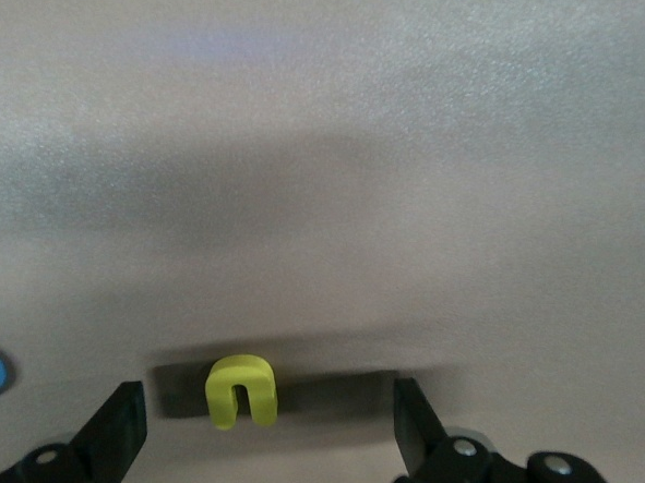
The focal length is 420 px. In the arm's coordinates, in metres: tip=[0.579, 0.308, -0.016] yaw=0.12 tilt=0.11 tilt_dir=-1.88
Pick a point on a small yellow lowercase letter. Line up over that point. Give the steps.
Small yellow lowercase letter: at (241, 372)
Where the gripper would land: (270, 385)
Gap right in the picture ≈ -0.007 m
Gap up in the picture ≈ 0.017 m
Picture right, in the arm's axes = (cos(yaw), sin(yaw)) = (cos(0.12), sin(0.12)) = (0.993, 0.120)
Picture up, in the arm's axes = (-sin(yaw), cos(yaw)) = (-0.120, 0.993)
Move = gap right × picture right + gap up × picture up = -0.007 × (0.993, 0.120) + 0.017 × (-0.120, 0.993) = (-0.009, 0.016) m
Target = tip + move = (0.579, 0.308) + (-0.009, 0.016) = (0.570, 0.324) m
Distance to move = √((-0.009)² + 0.016²) = 0.018 m
Lined up to begin with (within 0.02 m)? 0.018 < 0.02, so yes
